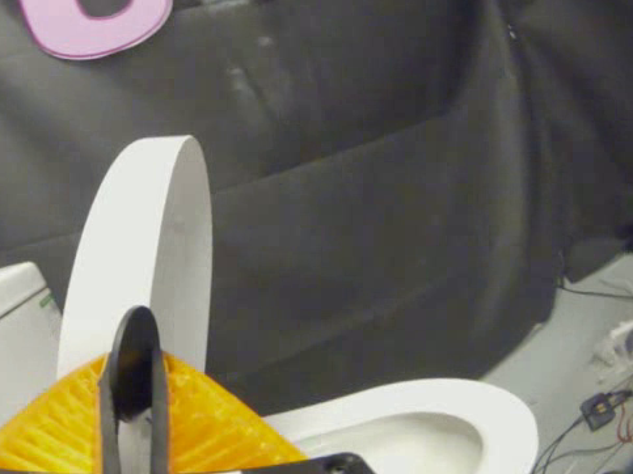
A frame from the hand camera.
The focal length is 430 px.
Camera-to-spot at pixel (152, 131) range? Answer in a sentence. Its depth is about 25.1 in.
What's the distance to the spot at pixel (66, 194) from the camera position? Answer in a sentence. It's 23.5 in away.
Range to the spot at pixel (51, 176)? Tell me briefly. About 22.9 in from the camera.
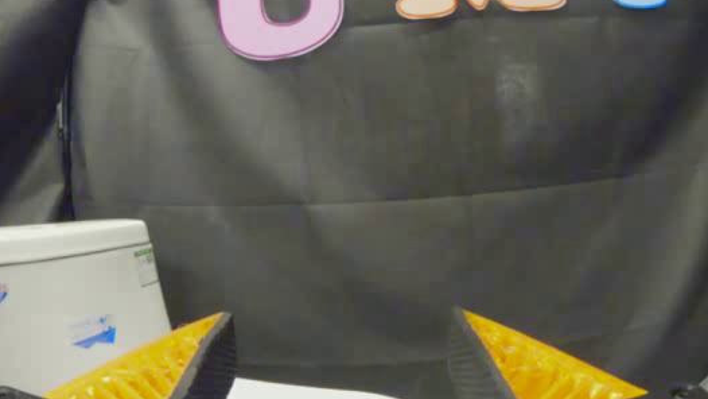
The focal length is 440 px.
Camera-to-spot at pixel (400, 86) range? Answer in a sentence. Its depth is about 29.3 in.
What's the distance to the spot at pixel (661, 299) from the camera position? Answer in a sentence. It's 28.4 in away.
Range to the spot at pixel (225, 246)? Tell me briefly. About 32.7 in from the camera.
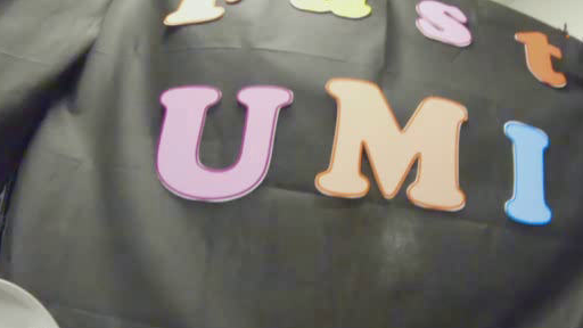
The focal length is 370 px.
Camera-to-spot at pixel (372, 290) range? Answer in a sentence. Its depth is about 26.4 in.
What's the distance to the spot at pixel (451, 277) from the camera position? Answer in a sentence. It's 26.5 in away.
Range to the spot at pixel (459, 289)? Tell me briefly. About 26.2 in from the camera.
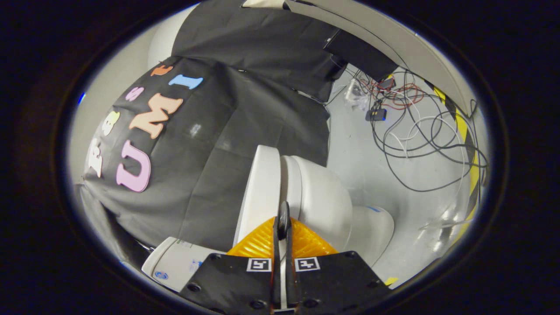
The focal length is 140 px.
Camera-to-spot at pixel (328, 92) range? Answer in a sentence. Its depth is about 39.6 in.
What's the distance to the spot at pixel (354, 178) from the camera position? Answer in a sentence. It's 23.0 in away.
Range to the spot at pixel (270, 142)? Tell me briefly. About 34.3 in from the camera.
